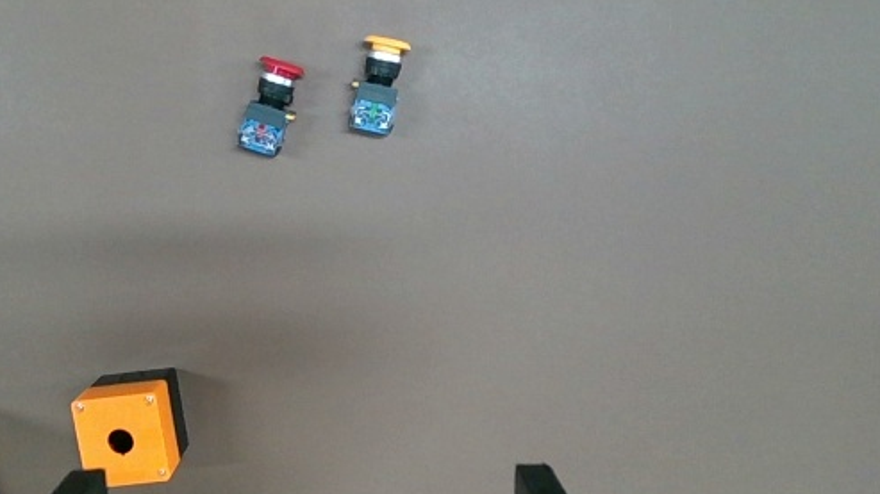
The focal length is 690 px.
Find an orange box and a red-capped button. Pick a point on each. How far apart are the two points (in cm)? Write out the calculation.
Orange box: at (129, 421), depth ≈ 56.8 cm
Red-capped button: at (275, 65), depth ≈ 56.0 cm
Difference across the image ≈ 31.6 cm
Depth difference = 56.8 − 56.0 = 0.8 cm
Distance = √(difference across the image² + depth difference²) = √(31.6² + 0.8²) = 31.6 cm
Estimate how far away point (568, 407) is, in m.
0.626
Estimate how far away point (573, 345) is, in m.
0.617
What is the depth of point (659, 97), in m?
0.585
